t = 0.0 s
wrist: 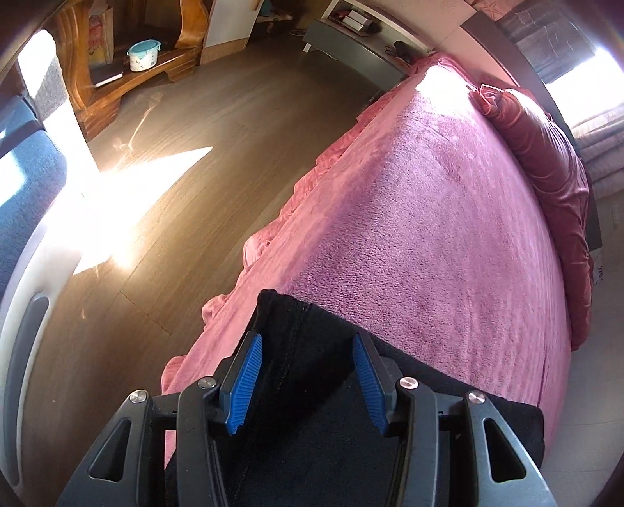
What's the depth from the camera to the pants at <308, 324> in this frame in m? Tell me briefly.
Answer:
0.121 m, roughly.
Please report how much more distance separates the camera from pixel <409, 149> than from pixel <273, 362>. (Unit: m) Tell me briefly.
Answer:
Around 0.078 m, I think.
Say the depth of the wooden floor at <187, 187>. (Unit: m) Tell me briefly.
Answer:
Close to 0.551 m.
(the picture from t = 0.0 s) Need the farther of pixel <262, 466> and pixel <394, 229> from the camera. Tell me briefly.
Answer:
Pixel <394, 229>, I'd say.
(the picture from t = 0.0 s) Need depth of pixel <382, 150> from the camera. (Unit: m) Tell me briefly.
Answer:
0.188 m, roughly.
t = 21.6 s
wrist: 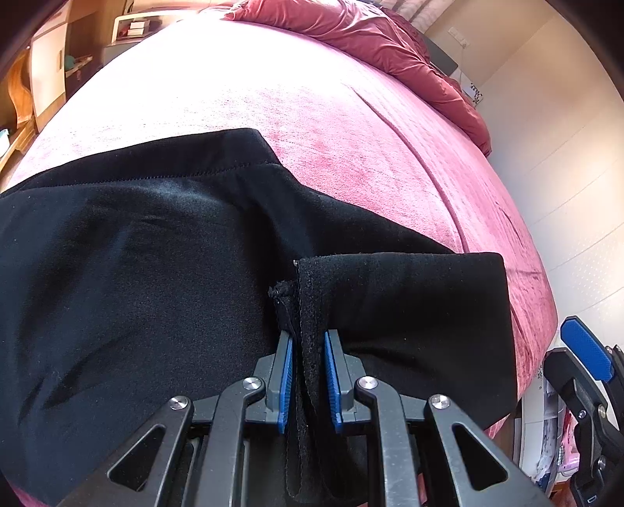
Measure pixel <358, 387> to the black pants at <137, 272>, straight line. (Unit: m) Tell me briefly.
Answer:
Looks like 0.112 m.
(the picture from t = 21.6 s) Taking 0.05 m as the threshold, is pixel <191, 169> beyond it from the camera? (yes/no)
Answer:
yes
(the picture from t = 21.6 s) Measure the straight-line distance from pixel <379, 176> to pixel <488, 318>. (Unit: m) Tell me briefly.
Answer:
It's about 0.184 m.
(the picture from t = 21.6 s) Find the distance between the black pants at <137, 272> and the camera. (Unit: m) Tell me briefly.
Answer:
That's 0.098 m.
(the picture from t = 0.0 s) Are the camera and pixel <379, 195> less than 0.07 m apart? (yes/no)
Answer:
no
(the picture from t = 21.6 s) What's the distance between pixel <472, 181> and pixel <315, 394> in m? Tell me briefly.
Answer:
Close to 0.611 m.
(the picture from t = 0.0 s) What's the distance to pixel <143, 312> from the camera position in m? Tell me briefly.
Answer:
I'd say 0.451 m.
